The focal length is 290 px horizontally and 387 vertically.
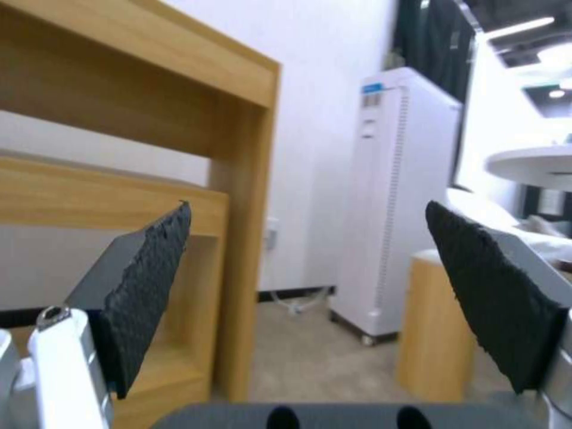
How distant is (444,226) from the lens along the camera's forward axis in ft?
0.38
